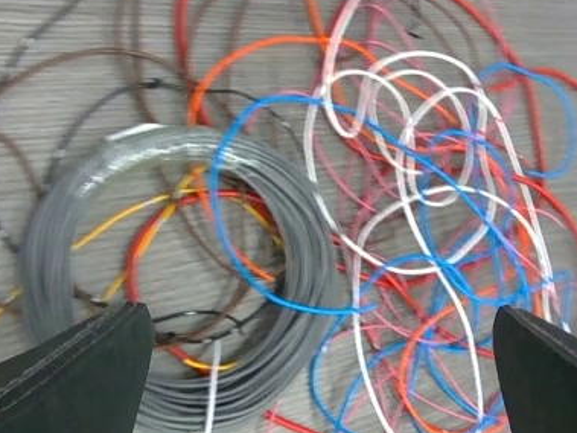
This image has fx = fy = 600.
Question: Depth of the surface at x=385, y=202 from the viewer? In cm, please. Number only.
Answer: 29.1

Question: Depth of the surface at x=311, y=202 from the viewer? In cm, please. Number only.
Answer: 25.2

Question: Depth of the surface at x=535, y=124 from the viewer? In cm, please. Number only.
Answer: 34.9

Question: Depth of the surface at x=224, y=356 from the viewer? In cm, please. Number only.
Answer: 24.4

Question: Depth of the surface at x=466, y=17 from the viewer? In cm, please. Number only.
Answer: 33.1

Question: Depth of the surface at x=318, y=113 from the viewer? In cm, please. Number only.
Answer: 28.0

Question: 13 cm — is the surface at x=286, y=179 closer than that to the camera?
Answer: no

